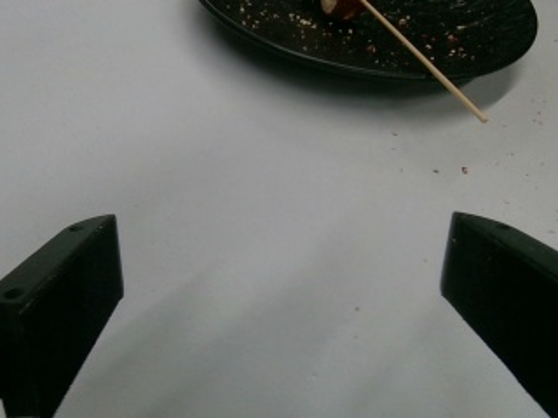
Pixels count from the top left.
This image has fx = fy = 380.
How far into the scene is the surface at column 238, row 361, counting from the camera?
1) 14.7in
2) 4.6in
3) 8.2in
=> 2
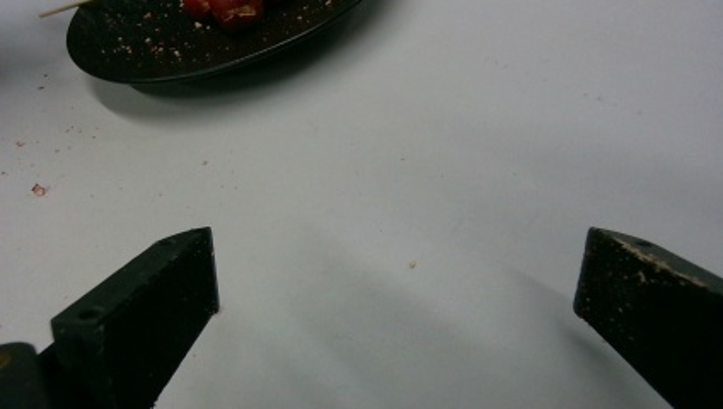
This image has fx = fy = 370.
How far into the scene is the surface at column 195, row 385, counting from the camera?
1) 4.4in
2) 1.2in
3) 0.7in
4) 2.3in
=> 1
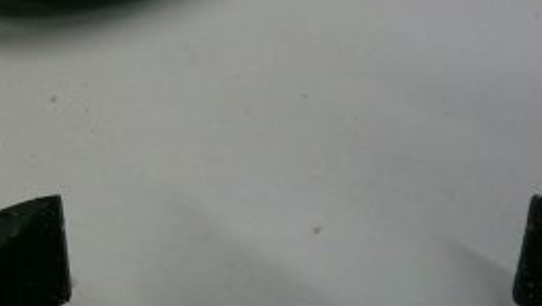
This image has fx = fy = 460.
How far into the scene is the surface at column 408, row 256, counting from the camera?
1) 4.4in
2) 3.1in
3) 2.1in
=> 1
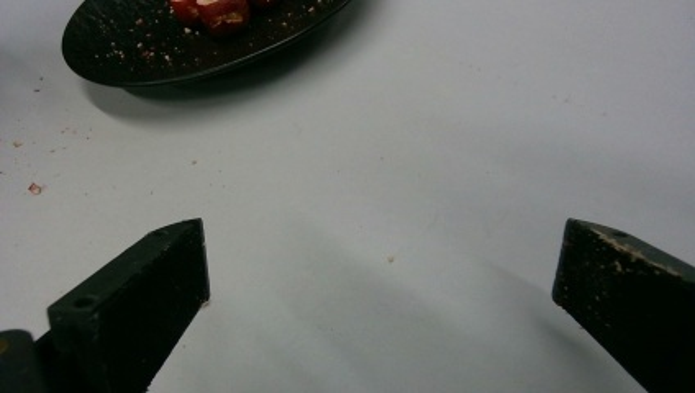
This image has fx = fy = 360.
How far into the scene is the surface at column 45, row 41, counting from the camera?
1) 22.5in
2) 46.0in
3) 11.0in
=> 3
